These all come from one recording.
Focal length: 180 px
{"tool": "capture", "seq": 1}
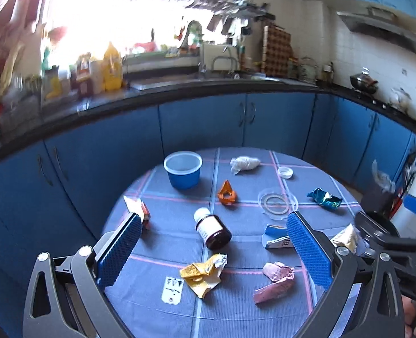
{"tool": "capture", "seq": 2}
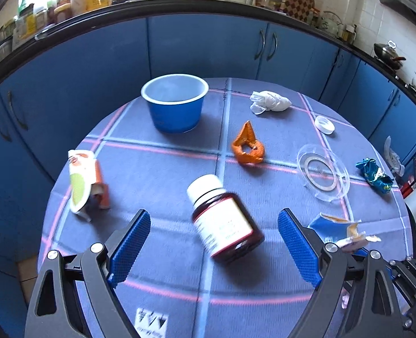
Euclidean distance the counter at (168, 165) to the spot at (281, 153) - 14 cm.
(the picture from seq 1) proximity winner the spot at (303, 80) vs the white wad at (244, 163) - The white wad at (244, 163).
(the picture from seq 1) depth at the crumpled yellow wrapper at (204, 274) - 22 cm.
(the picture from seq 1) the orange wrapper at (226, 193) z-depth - 38 cm.
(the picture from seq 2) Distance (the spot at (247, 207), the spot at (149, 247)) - 10 cm.
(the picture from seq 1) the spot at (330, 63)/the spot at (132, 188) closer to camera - The spot at (132, 188).
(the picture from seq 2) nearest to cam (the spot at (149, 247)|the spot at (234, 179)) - The spot at (149, 247).
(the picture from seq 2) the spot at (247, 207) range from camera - 17 cm.
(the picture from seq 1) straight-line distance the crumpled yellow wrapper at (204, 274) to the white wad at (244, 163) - 29 cm.
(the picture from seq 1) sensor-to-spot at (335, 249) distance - 6 cm.
